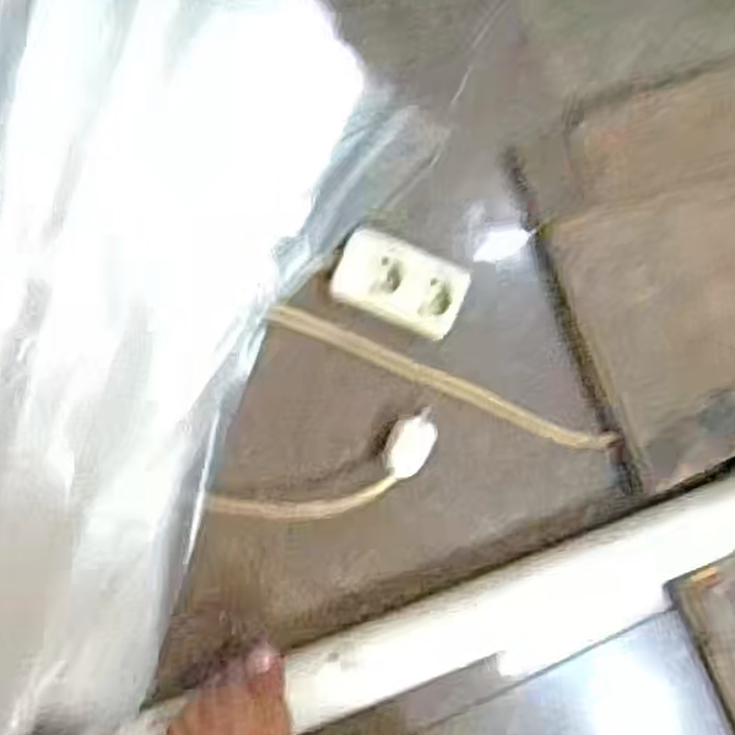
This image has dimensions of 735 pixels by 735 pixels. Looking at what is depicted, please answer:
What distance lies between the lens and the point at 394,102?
72.3 centimetres

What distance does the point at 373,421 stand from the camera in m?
0.731

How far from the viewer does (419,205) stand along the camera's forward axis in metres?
0.729

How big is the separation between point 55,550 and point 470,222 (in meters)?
0.430

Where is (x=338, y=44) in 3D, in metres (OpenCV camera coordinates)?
(-0.024, -0.265, 0.701)

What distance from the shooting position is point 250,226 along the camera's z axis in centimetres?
69.4

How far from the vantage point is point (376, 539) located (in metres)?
0.737

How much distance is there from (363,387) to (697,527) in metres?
0.308

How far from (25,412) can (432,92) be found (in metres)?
0.421

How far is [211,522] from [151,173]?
0.286 metres

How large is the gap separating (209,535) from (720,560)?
0.425 meters

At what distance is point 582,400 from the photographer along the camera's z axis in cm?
74.6

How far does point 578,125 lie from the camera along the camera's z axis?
0.724 m

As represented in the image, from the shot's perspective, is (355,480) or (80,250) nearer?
(80,250)

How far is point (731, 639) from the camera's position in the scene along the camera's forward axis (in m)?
0.749

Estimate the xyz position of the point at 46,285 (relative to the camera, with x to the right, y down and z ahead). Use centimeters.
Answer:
(-24.5, -6.3, 65.6)

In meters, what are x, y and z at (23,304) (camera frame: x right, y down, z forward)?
(-0.258, -0.047, 0.646)

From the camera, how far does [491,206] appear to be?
0.727 metres

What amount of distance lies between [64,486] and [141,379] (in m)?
0.103
